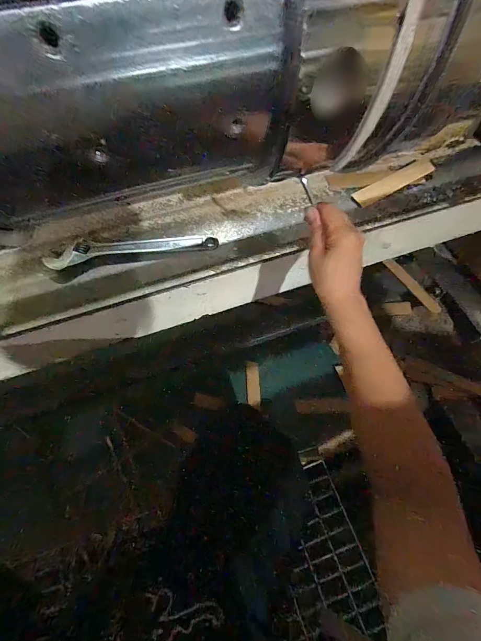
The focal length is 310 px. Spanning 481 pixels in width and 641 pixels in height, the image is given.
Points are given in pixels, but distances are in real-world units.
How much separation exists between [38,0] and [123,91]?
2.33 inches

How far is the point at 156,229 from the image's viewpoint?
22.40 inches

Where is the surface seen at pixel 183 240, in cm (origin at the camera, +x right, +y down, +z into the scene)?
(-10.2, -14.4, 55.1)

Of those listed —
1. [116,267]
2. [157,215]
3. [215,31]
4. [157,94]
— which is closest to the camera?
[215,31]

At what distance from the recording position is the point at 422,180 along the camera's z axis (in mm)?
631

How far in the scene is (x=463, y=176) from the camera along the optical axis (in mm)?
637

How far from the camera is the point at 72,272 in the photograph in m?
0.513

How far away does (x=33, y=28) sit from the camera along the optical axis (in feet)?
0.519

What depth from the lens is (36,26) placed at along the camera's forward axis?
0.518 ft

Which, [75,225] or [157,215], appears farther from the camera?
[157,215]

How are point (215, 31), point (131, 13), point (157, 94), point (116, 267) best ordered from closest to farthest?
point (131, 13) < point (215, 31) < point (157, 94) < point (116, 267)

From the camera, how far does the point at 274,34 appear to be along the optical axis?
19.1cm

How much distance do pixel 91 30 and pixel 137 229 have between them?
41.5 centimetres

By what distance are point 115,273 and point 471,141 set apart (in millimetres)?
803

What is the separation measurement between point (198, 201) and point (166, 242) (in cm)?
11.3

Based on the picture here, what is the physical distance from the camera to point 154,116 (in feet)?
0.754

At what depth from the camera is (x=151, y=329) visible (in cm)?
53.0

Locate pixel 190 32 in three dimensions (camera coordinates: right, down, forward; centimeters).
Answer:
(-3.0, -17.3, 18.4)

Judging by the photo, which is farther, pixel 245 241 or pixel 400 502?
pixel 245 241

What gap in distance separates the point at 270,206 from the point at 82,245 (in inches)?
13.82

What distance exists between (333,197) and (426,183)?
0.208 meters

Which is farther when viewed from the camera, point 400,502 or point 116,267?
point 116,267

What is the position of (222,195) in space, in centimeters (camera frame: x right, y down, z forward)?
(-3.5, -24.4, 59.6)
